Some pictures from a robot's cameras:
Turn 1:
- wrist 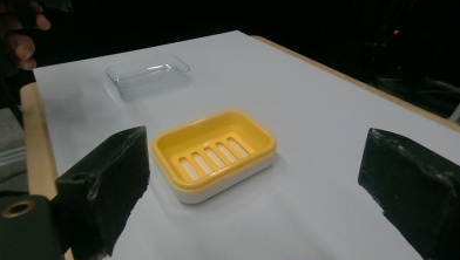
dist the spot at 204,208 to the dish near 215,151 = 3.0 inches.
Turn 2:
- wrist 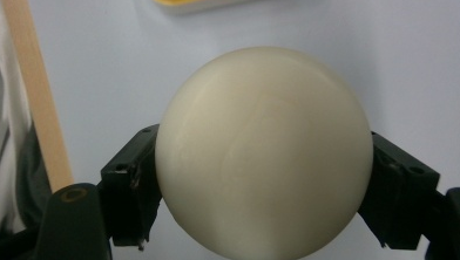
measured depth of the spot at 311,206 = 2.4 inches.
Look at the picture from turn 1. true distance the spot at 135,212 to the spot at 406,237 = 9.6 inches.
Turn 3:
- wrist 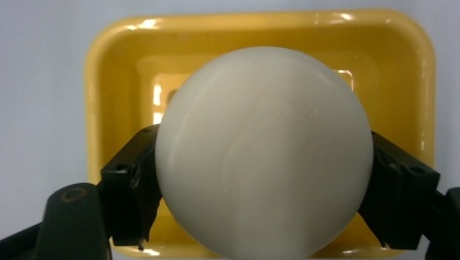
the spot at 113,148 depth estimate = 4.1 inches.
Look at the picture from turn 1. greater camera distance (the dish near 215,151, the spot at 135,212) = The dish near 215,151.
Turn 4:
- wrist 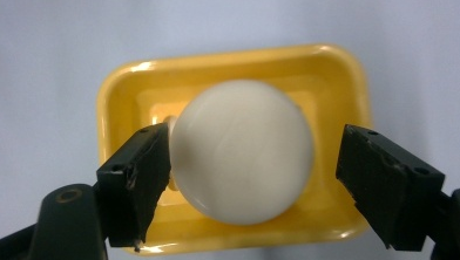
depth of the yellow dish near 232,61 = 4.8 inches.
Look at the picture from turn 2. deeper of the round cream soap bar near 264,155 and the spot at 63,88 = The spot at 63,88.
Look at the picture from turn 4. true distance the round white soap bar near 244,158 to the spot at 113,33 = 4.8 inches.
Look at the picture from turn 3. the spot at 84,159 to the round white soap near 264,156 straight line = 4.4 inches.
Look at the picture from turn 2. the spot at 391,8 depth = 8.3 inches.
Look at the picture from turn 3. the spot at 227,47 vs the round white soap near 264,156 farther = The spot at 227,47.
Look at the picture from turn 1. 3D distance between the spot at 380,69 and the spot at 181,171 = 74.4 inches.
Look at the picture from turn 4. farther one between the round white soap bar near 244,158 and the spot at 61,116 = The spot at 61,116.
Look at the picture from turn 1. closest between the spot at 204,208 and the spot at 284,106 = The spot at 204,208.
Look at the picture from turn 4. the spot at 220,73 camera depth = 5.1 inches.
